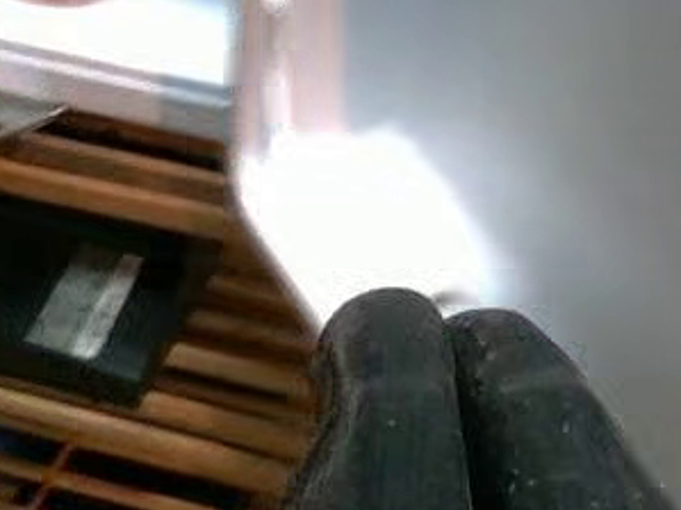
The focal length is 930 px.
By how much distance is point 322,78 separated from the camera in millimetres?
284

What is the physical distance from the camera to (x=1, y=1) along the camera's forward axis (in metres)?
0.495

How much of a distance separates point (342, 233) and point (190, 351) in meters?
0.348

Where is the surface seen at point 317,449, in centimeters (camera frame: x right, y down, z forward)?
(-0.2, 1.5, 6.8)

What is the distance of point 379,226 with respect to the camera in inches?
11.04

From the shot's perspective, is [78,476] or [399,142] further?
[78,476]

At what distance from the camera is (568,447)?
0.066m

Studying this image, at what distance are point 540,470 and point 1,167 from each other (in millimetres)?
416

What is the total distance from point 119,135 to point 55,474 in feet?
1.274

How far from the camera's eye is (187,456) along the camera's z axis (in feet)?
1.767

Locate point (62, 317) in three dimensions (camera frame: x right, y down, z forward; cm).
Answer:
(-16.7, 3.8, 55.9)

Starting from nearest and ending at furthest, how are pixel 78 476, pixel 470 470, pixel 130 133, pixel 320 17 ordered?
1. pixel 470 470
2. pixel 320 17
3. pixel 130 133
4. pixel 78 476

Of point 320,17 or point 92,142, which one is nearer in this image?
point 320,17

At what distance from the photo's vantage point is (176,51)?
18.57 inches

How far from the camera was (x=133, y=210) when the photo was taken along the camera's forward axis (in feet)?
1.427

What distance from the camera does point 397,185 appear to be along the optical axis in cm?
28.2

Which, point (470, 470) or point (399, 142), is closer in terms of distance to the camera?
point (470, 470)

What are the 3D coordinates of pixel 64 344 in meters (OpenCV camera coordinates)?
(-0.162, 0.053, 0.544)

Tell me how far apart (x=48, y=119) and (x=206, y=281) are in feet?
0.601

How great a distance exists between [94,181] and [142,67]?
6.5 cm

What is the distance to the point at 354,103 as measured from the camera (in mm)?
287

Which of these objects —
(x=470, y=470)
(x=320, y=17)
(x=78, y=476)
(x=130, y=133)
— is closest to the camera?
(x=470, y=470)
